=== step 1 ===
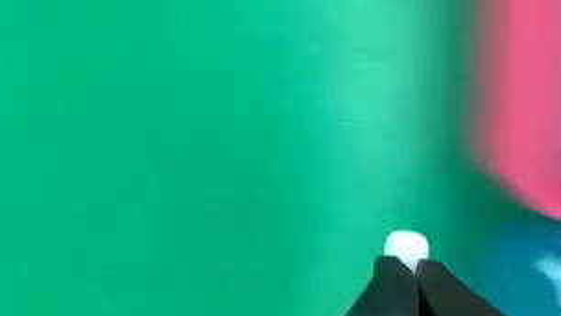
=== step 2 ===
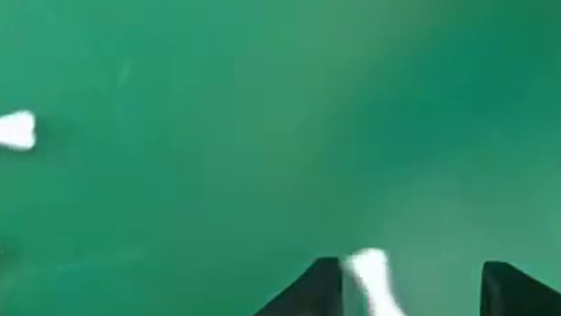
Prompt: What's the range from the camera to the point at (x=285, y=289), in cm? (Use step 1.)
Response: 22.3 cm.

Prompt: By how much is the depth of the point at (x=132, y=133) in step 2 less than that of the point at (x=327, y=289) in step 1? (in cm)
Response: 5.5 cm.

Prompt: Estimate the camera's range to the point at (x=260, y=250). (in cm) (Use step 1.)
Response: 22.2 cm.

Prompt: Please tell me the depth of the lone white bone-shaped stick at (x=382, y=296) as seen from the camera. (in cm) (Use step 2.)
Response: 16.0 cm.

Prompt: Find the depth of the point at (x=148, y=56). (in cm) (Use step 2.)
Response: 17.5 cm.

